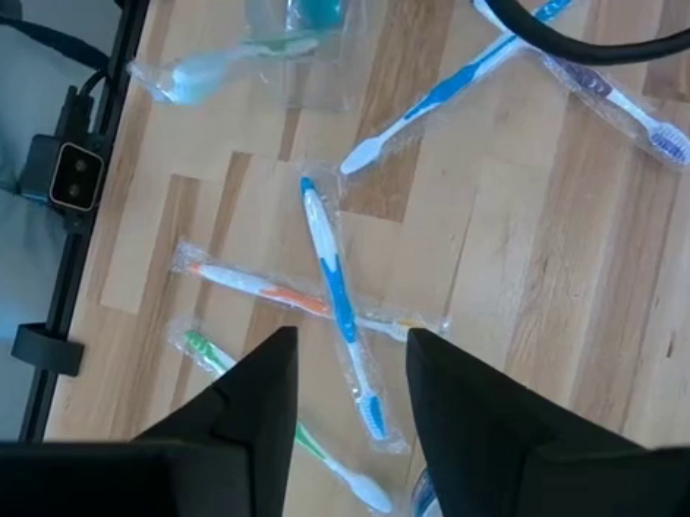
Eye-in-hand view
Which side of the frame should the arm head for if it wants to touch the brush at pixel x=205, y=350: left or right?
Answer:
Left
Seen from the wrist camera, should the robot steer its gripper left or right to approach the brush at pixel x=205, y=350?
Answer:
Left
